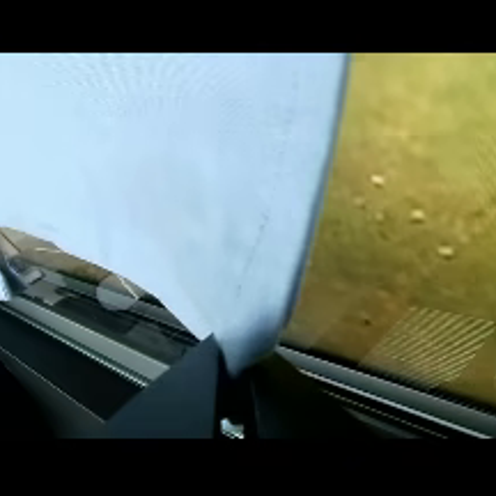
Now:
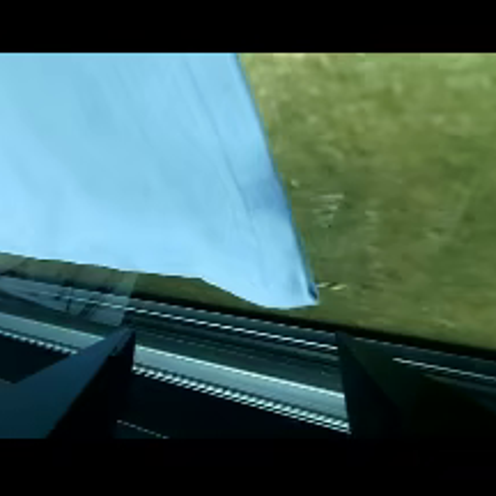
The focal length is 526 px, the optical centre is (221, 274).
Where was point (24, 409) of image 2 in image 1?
on the gripper
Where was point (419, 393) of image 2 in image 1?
on the gripper
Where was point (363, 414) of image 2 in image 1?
on the gripper
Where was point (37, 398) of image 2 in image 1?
on the gripper
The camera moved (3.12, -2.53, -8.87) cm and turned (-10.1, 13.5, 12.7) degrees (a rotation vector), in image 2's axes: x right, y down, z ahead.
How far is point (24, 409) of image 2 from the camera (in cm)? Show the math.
Match in image 1: it moves with the camera, so can't triangulate
Depth ≈ 10.7 cm
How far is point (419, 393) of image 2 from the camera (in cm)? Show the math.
Match in image 1: it moves with the camera, so can't triangulate
Depth ≈ 11.9 cm
